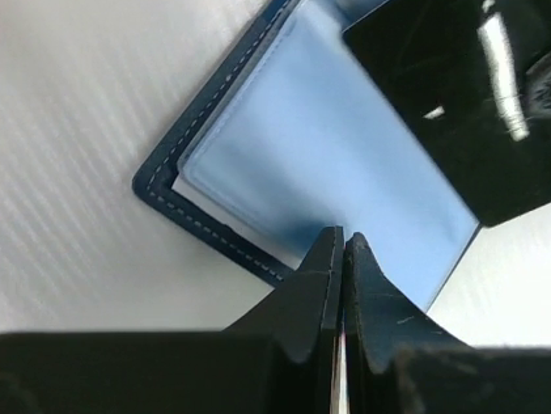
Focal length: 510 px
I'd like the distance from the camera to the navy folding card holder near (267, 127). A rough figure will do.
Maybe 14 cm.
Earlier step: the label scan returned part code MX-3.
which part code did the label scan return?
The label scan returned part code MX-3.
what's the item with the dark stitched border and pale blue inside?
a card holder or wallet
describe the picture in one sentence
A dark gripper points at a navy stitched card holder with a pale blue inside, lying on a light surface with a flat, glossy black card-like item over its upper right.
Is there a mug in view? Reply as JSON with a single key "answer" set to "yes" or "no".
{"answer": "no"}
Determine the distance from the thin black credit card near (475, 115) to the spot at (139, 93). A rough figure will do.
Somewhere around 9 cm.
